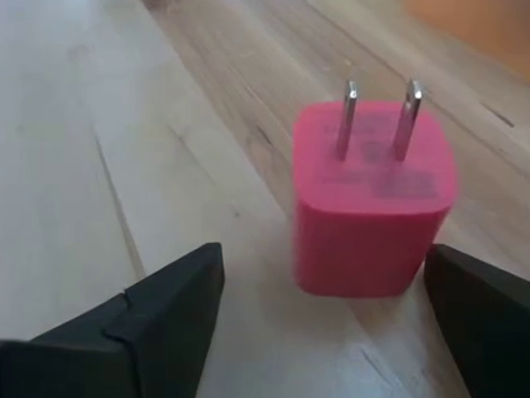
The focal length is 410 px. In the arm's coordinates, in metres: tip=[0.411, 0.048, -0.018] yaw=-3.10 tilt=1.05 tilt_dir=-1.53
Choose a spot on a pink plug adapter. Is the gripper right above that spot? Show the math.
Pink plug adapter: at (371, 197)
Where the gripper would land: (327, 259)
Offset right in the picture ≈ 0.005 m
Offset up in the picture ≈ -0.006 m (as if seen from straight overhead; perspective puts the point's pixel above the landing spot)
Picture right, in the arm's axes = (cos(yaw), sin(yaw)) = (cos(-3.10), sin(-3.10)) = (-0.999, -0.042)
Picture up, in the arm's axes = (-sin(yaw), cos(yaw)) = (0.042, -0.999)
Move = offset right * picture right + offset up * picture up = 0.005 * (-0.999, -0.042) + (-0.006) * (0.042, -0.999) = (-0.005, 0.006) m
Goal = tip + move = (0.411, 0.048) + (-0.005, 0.006) = (0.406, 0.054) m
Distance to move = sqrt((-0.005)^2 + 0.006^2) = 0.008 m
Lined up (within 0.02 m)? 0.008 < 0.02, so yes
